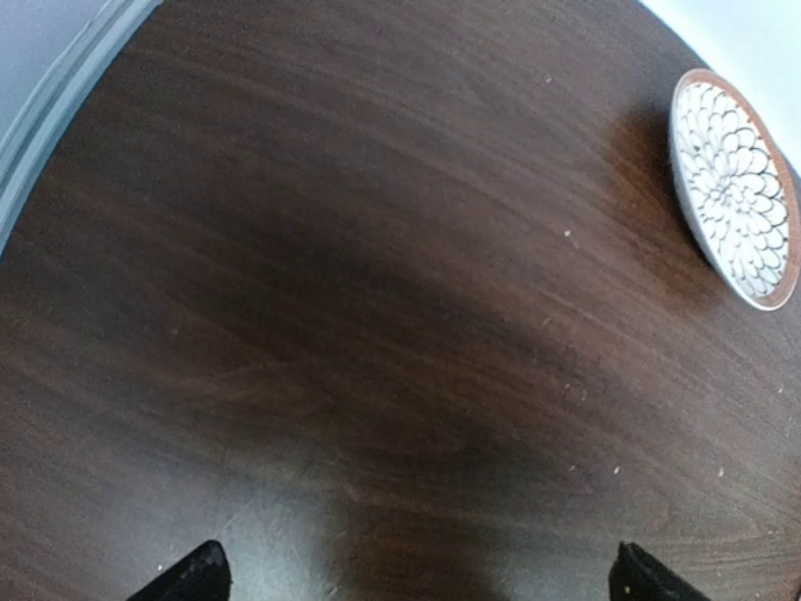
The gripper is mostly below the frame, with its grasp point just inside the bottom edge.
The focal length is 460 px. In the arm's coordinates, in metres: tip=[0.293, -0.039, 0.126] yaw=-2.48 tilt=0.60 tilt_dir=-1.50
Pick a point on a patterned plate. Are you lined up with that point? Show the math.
Patterned plate: at (733, 186)
Going straight down, the gripper lands at: (328, 467)
Offset right in the image: about 0.338 m
Offset up in the image: about 0.207 m
Image right, in the arm's axes = (cos(yaw), sin(yaw)) = (cos(-2.48), sin(-2.48)) = (-0.789, -0.614)
Image up, in the arm's axes = (-sin(yaw), cos(yaw)) = (0.614, -0.789)
Move = offset right * image right + offset up * image up = 0.338 * (-0.789, -0.614) + 0.207 * (0.614, -0.789) = (-0.140, -0.371) m
Target = tip + move = (0.293, -0.039) + (-0.140, -0.371) = (0.153, -0.410) m
Distance to move = sqrt((-0.140)^2 + (-0.371)^2) = 0.397 m
Lined up (within 0.02 m)? 0.397 >= 0.02, so no
